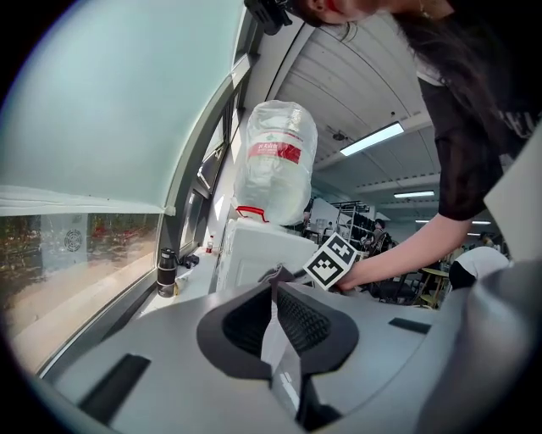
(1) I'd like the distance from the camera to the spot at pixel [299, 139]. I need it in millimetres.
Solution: Depth: 387 millimetres.
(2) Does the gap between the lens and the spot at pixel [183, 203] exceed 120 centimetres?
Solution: No.
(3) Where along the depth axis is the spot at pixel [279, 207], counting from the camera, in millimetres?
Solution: Roughly 401 millimetres.
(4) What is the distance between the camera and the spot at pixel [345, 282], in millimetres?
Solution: I'd estimate 231 millimetres.
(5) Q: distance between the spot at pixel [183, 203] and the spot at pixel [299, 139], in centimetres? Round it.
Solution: Around 71 centimetres.
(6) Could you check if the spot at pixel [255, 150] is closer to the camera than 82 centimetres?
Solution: Yes.
